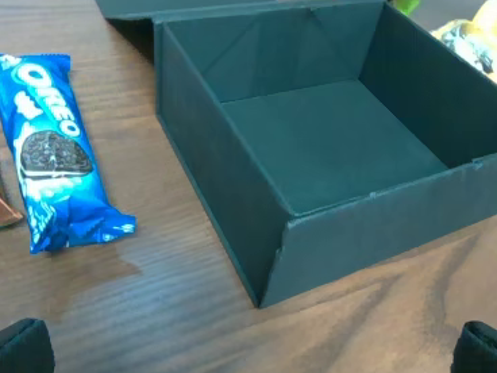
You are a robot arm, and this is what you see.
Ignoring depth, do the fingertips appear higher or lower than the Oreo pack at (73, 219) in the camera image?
lower

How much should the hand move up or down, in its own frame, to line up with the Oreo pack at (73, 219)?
4.6 cm down

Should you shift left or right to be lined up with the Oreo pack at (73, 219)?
left

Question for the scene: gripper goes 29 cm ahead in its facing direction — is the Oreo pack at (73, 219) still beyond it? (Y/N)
N

